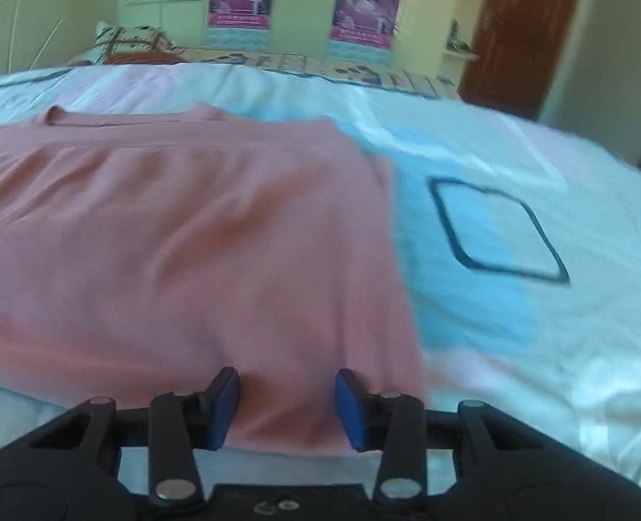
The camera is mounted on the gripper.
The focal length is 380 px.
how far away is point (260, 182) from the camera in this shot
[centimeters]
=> Its depth is about 23.4 cm.
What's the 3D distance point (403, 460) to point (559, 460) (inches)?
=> It's about 1.3 in.
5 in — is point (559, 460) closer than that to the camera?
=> Yes
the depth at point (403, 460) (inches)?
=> Close to 2.5 in.
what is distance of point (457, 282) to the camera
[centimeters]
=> 22.7 cm, roughly.
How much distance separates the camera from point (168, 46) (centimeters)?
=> Looks like 152.2 cm.
